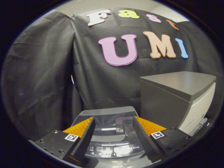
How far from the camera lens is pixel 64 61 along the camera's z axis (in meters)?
0.435

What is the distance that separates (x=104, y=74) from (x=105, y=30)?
1.445 ft

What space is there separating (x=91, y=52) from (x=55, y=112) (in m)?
0.565

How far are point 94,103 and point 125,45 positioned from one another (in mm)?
601

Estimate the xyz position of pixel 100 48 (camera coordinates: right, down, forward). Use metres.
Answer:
(-0.092, -0.321, 0.546)

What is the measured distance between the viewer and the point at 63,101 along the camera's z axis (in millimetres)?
432

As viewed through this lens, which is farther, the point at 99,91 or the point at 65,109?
the point at 99,91

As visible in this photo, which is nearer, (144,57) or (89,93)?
(144,57)

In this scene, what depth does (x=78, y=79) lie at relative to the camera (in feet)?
1.861

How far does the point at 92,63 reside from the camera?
57.3 cm

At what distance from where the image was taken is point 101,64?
574 mm

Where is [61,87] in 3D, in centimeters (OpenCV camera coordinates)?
(-33.4, 2.3, 42.9)

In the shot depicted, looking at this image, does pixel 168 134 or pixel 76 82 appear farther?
pixel 76 82

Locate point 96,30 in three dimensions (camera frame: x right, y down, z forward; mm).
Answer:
(-136, -527, 495)

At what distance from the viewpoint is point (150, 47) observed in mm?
488

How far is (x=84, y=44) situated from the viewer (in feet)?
1.761

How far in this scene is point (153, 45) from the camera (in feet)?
1.548

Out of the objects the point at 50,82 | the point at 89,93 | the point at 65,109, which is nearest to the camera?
the point at 50,82

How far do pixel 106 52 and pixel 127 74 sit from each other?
260mm

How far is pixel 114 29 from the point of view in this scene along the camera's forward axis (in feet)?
1.561

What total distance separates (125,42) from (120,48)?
0.232 ft

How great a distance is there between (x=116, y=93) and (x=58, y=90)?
44.3 cm

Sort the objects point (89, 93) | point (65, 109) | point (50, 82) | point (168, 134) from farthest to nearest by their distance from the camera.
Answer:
point (89, 93) > point (65, 109) > point (50, 82) > point (168, 134)
